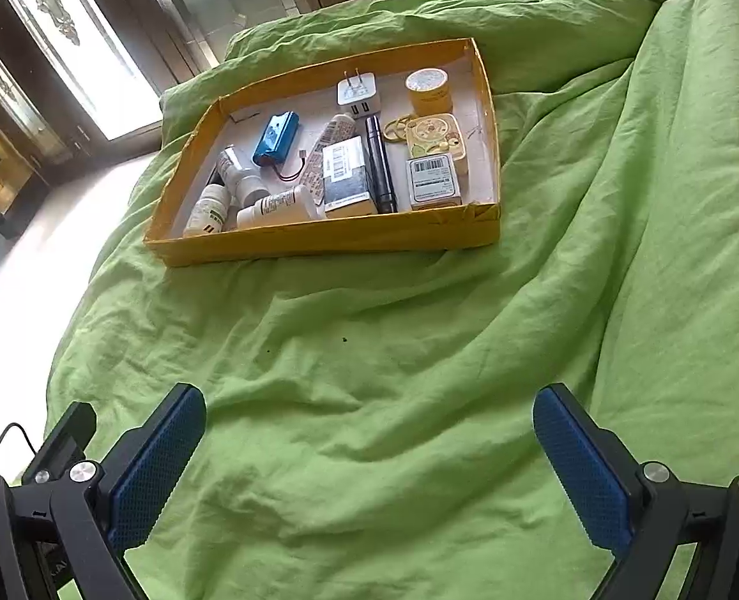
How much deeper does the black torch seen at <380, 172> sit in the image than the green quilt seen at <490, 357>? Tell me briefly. 0.089 metres more distance.
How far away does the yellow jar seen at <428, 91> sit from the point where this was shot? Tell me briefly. 0.306 metres from the camera.
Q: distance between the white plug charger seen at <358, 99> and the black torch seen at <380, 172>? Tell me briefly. About 0.104 metres apart.
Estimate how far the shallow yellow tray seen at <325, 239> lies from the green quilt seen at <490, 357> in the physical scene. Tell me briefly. Somewhere around 0.139 metres.
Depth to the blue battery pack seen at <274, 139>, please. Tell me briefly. 0.358 metres or so.
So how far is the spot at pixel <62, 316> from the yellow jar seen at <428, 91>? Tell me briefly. 1.626 metres
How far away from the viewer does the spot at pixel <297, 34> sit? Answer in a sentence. The camera is 0.507 metres from the spot at pixel <297, 34>.
